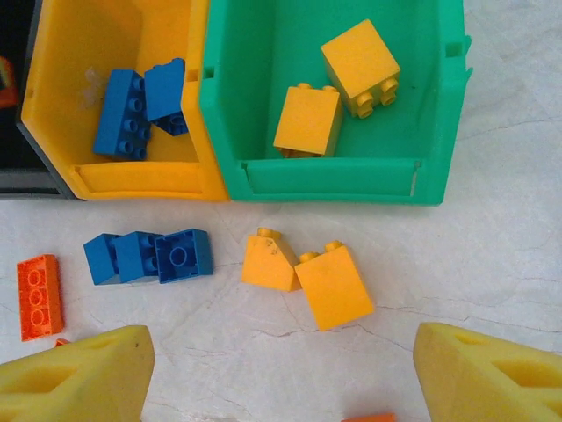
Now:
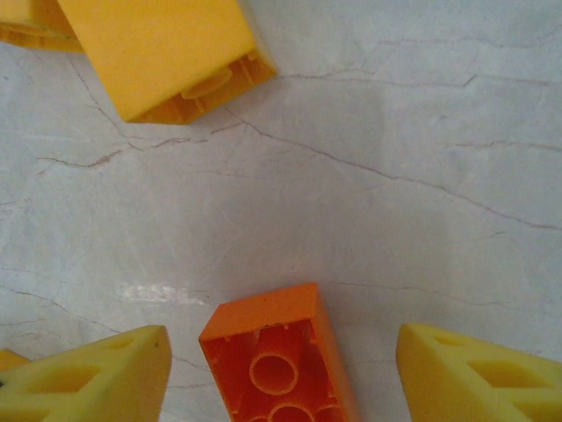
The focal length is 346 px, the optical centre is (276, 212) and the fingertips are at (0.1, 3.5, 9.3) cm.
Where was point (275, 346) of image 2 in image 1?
out of view
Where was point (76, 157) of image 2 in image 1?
[273, 331]
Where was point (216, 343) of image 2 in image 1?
out of view
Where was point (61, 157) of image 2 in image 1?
[265, 330]
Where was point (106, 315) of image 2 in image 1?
[273, 420]
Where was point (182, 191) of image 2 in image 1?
[324, 354]
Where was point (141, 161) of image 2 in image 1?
[306, 337]
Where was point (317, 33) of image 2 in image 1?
[394, 290]
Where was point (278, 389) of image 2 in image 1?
out of view
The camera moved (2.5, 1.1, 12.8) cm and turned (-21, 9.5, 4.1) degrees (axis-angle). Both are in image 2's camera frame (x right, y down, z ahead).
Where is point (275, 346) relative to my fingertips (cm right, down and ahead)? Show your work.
In image 1: out of view, so can't triangulate
Depth by eye: about 9.0 cm
Right of the camera = (x - centre x) * depth / focal length = (275 - 276) * 9.0 / 346 = 0.0 cm
Down from the camera = (y - centre y) * depth / focal length = (346 - 212) * 9.0 / 346 = 3.5 cm
Offset = (right, down, depth) - fingertips = (0.0, 3.5, 9.0) - (0.1, 3.5, 9.3) = (-0.1, 0.0, -0.3) cm
Between the fingers? yes
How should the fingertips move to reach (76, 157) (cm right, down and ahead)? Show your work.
In image 1: (273, 331)
Lens distortion: small
With the camera's turn undone = (273, 331) rotated by (21, -9.5, -4.1) degrees = (220, 202)
Shift in x = 220 - 76 = 144 px
Pixels from centre = 220 - 276 = -56 px
Depth = (focal length * move right - pixels from centre * move ahead) / shift = (346 * 2.5 - (-56) * 12.8) / 144 = (865 - (-716.8)) / 144 = 1581.8 / 144 = 11.0 cm
Right of the camera = (x - centre x) * depth / focal length = (76 - 276) * 11.0 / 346 = -6.4 cm
Down from the camera = (y - centre y) * depth / focal length = (157 - 212) * 11.0 / 346 = -1.7 cm
Offset = (right, down, depth) - fingertips = (-6.4, -1.7, 11.0) - (0.1, 3.5, 9.3) = (-6.5, -5.2, 1.7) cm
Between the fingers? no
